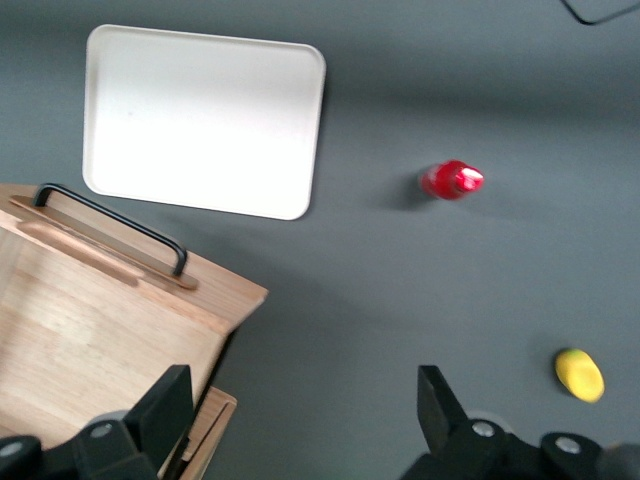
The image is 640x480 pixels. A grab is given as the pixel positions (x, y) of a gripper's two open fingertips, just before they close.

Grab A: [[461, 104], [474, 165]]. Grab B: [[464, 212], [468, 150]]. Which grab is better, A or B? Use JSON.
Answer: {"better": "B", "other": "finger_hits_object"}

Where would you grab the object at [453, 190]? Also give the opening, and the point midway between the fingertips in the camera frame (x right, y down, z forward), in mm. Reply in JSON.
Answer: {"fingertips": [[457, 160], [460, 204]], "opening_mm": 52, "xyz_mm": [157, -68, 450]}

